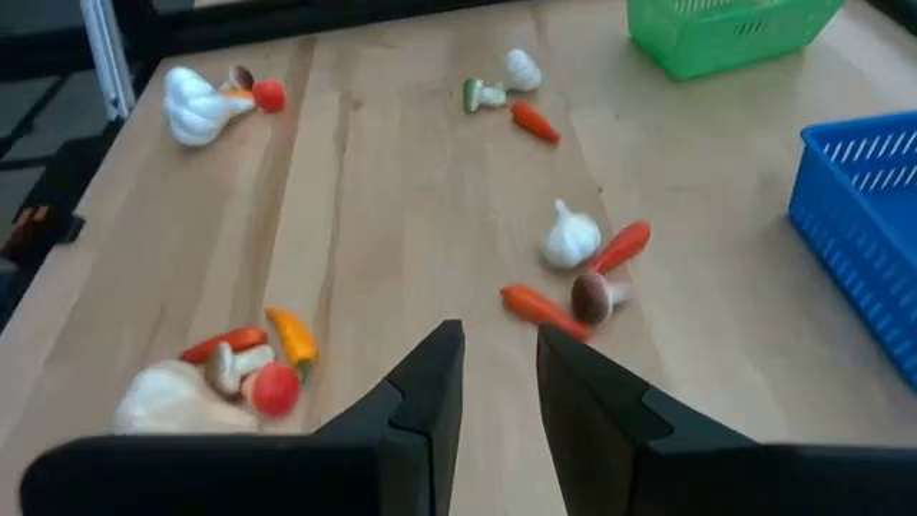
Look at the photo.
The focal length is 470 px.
- quick one: gripper goes right, does it move toward the white garlic bulb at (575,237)? Reply YES or NO.
- YES.
- Considering only horizontal position, should the green basket at (702,36) be moved right or left to be centred in the frame?
- Left.
- Moving the orange carrot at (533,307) toward the green basket at (702,36): is that a move to the left or to the right in this view?
- Right.
- Toward the green basket at (702,36) in the image: is the orange carrot moved up or down?
- Up.
- Would going 3 in forward leave the gripper's fingertips short of the orange carrot? Reply YES or NO.
- YES.
